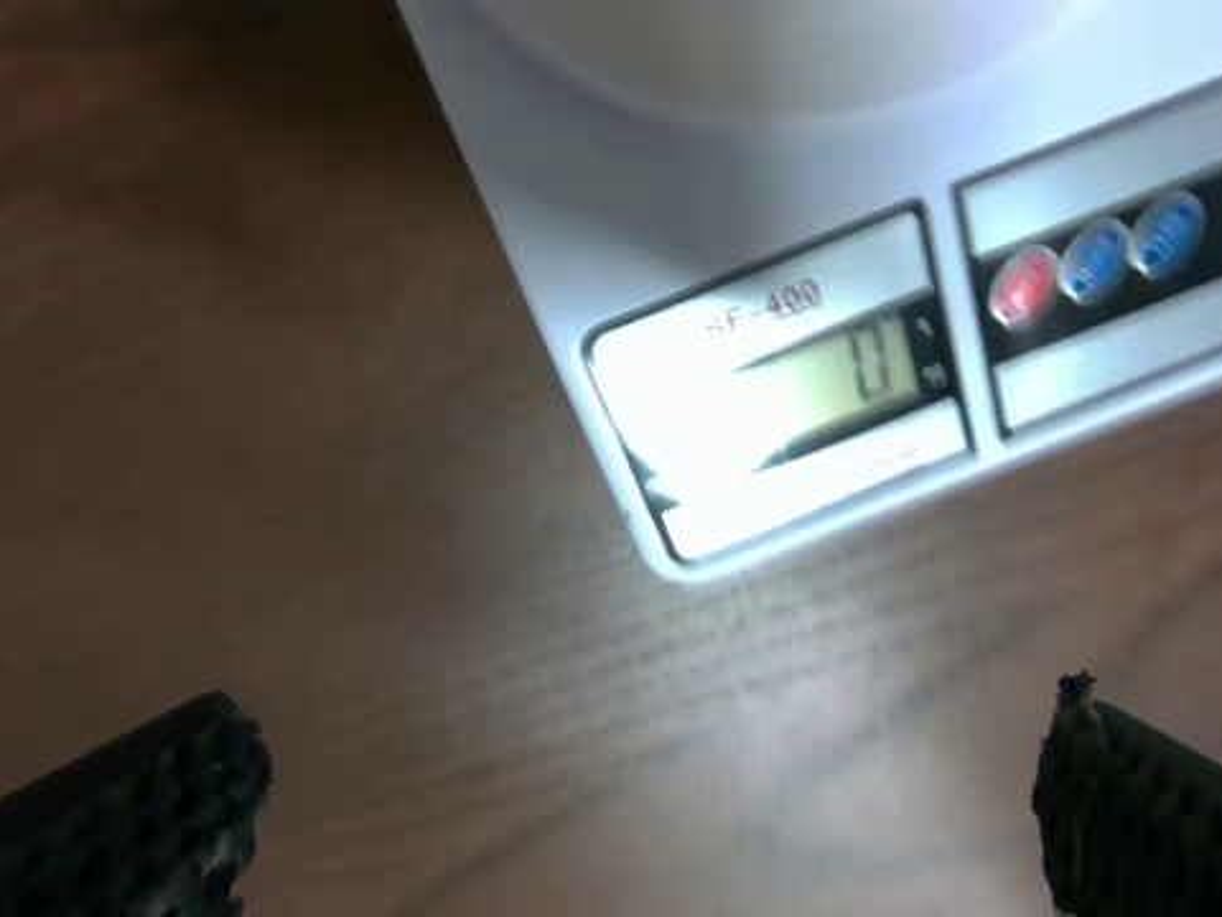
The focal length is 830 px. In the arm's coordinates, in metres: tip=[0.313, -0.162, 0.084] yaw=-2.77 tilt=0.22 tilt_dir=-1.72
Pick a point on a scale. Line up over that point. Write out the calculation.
Scale: pixel (912, 230)
Going straight down, the gripper lands at: (604, 498)
Gap right in the picture ≈ 0.056 m
Gap up in the picture ≈ 0.059 m
Picture right, in the arm's axes = (cos(yaw), sin(yaw)) = (cos(-2.77), sin(-2.77)) = (-0.932, -0.363)
Picture up, in the arm's axes = (-sin(yaw), cos(yaw)) = (0.363, -0.932)
Move = gap right * picture right + gap up * picture up = 0.056 * (-0.932, -0.363) + 0.059 * (0.363, -0.932) = (-0.031, -0.075) m
Target = tip + move = (0.313, -0.162) + (-0.031, -0.075) = (0.282, -0.237) m
Distance to move = sqrt((-0.031)^2 + (-0.075)^2) = 0.081 m
Lined up before moving (within 0.02 m)? 0.081 >= 0.02, so no
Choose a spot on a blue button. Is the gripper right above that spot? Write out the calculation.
Blue button: pixel (1098, 253)
Going straight down, the gripper lands at: (604, 498)
Gap right in the picture ≈ 0.095 m
Gap up in the picture ≈ 0.054 m
Picture right, in the arm's axes = (cos(yaw), sin(yaw)) = (cos(-2.77), sin(-2.77)) = (-0.932, -0.363)
Picture up, in the arm's axes = (-sin(yaw), cos(yaw)) = (0.363, -0.932)
Move = gap right * picture right + gap up * picture up = 0.095 * (-0.932, -0.363) + 0.054 * (0.363, -0.932) = (-0.069, -0.085) m
Target = tip + move = (0.313, -0.162) + (-0.069, -0.085) = (0.244, -0.247) m
Distance to move = sqrt((-0.069)^2 + (-0.085)^2) = 0.109 m
Lined up (within 0.02 m)? 0.109 >= 0.02, so no
